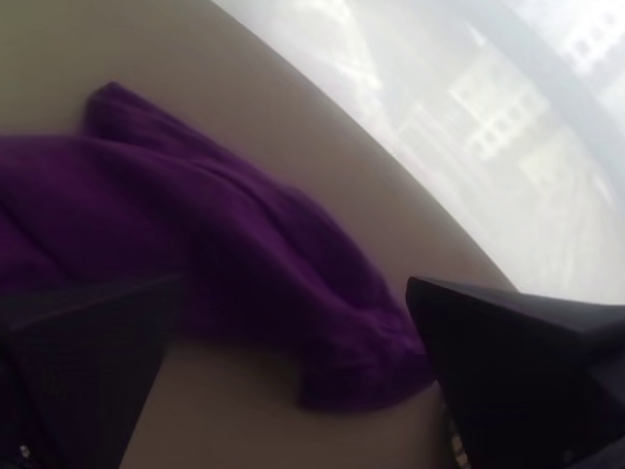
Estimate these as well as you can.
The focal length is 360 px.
* **depth at the spot at (447, 230):** 44 centimetres.
* **lens-to-spot at (591, 172) distance:** 48 centimetres.
* **camera range to the spot at (368, 427):** 31 centimetres.
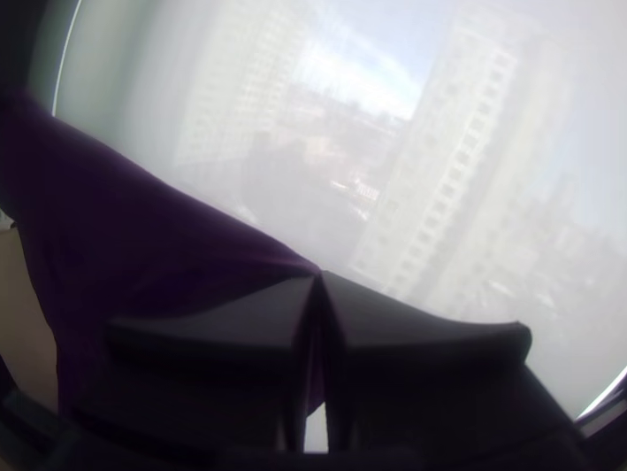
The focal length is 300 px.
* **depth at the spot at (457, 107):** 36 centimetres.
* **lens-to-spot at (460, 24) distance:** 31 centimetres.
* **camera range to the spot at (554, 134):** 32 centimetres.
